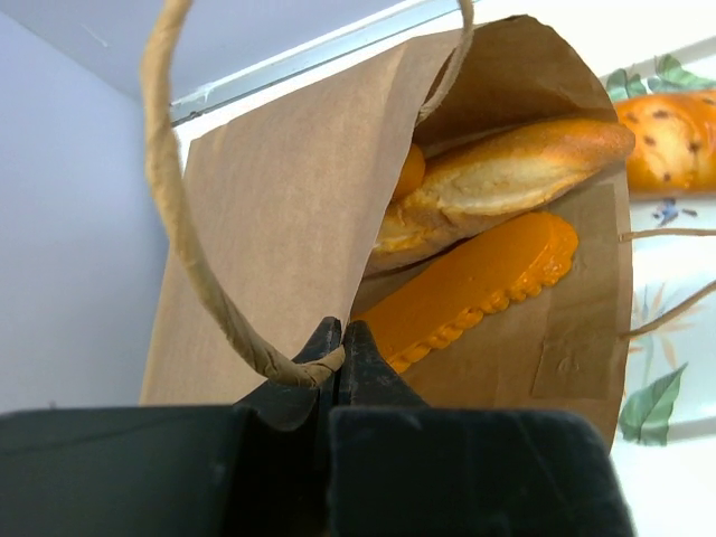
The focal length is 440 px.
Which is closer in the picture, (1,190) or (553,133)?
(553,133)

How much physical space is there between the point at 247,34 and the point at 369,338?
469 mm

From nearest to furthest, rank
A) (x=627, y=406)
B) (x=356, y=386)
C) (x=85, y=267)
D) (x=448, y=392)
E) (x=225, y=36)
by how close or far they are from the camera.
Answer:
1. (x=356, y=386)
2. (x=448, y=392)
3. (x=627, y=406)
4. (x=85, y=267)
5. (x=225, y=36)

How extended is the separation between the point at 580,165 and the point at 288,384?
0.239m

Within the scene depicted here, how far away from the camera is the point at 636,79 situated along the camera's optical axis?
0.384m

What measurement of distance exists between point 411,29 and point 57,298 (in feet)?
1.408

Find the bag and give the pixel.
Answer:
(269, 224)

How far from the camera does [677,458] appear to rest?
0.339 metres

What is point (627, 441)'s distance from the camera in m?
0.350

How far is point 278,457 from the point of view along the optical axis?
0.151 feet

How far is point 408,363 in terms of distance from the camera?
0.288 m

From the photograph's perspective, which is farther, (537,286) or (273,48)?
(273,48)

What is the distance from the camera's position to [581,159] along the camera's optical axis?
0.255 m

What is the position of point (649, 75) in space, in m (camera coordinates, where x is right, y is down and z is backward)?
(0.254, -0.175, -0.381)

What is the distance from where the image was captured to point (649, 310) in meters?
0.358

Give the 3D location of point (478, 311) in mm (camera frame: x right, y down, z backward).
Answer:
(75, 24, -281)

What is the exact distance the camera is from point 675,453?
0.340 meters

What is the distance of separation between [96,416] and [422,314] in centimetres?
26.7
